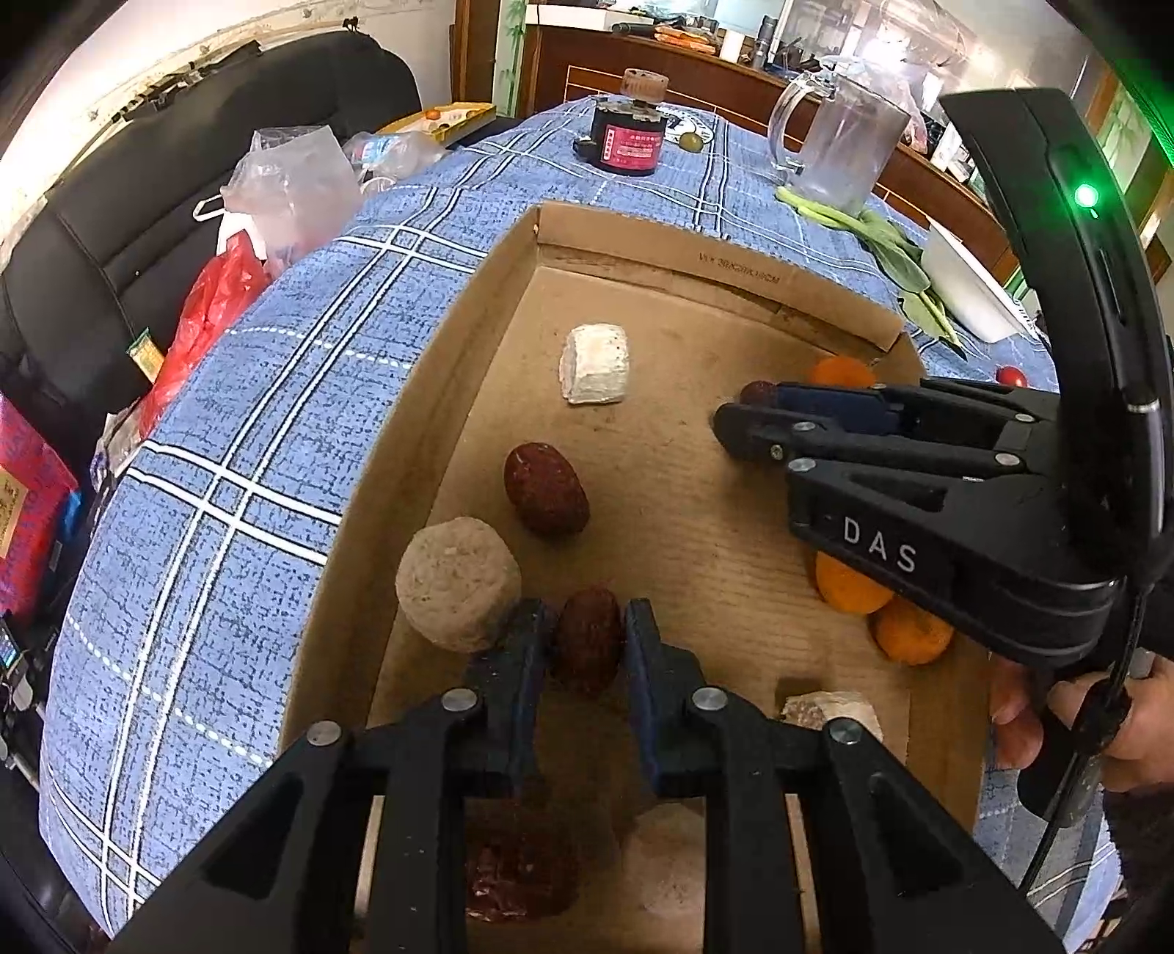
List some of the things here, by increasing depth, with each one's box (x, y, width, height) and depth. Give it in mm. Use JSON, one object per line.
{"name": "round beige cookie", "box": [622, 804, 84, 114], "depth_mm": 100}
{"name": "round beige cookie", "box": [395, 517, 127, 136], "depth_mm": 104}
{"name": "orange fruit", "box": [872, 597, 82, 69], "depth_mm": 124}
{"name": "brown cardboard box", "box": [282, 203, 704, 749], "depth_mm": 151}
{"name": "green leafy vegetable", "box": [900, 292, 65, 65], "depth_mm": 276}
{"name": "green leafy vegetable", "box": [864, 238, 67, 56], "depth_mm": 288}
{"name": "green leafy vegetable", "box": [859, 208, 63, 55], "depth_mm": 320}

